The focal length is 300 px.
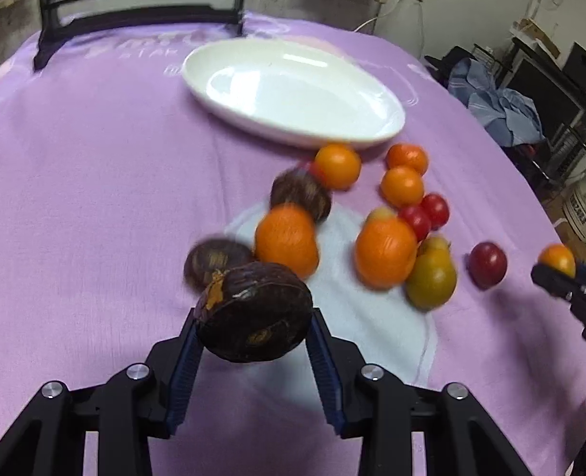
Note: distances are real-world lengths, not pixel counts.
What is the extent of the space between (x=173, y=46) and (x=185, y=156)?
10.28 inches

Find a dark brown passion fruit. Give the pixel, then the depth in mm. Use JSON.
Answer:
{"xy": [256, 312], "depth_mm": 95}

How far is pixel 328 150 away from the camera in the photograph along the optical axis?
0.227 meters

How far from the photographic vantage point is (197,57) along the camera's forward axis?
0.934 ft

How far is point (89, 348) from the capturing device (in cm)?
12.3

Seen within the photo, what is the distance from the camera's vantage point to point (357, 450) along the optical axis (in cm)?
13.0

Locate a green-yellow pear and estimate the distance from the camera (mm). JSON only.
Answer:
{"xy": [433, 276], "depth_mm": 176}

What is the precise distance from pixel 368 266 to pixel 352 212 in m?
0.068

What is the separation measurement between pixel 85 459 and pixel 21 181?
218 millimetres

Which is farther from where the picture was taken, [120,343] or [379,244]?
[379,244]

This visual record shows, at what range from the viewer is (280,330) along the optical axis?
0.101 metres

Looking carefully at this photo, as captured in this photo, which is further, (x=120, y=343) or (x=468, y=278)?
(x=468, y=278)

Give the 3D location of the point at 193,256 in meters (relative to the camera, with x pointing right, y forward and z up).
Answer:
(-0.055, 0.157, -0.010)

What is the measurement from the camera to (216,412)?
12.6cm

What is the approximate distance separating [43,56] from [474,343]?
66.4 centimetres

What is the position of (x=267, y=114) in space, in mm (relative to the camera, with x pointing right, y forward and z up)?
(-23, 276, 124)

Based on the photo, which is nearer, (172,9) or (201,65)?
(201,65)

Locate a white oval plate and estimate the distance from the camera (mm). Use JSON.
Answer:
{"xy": [292, 92], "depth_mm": 320}

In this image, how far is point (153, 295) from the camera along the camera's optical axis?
152 mm

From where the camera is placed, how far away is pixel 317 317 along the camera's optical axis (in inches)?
4.22
